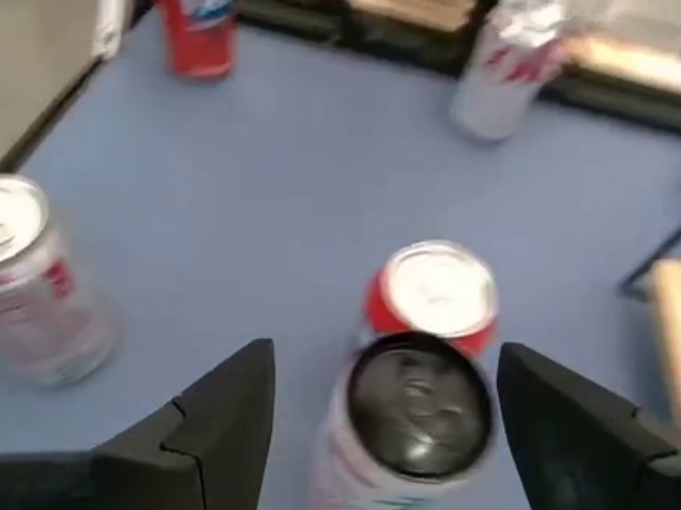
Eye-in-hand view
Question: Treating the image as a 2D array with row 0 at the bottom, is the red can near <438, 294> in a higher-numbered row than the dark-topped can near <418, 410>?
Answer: Yes.

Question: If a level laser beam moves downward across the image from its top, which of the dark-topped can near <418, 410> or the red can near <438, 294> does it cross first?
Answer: The red can.

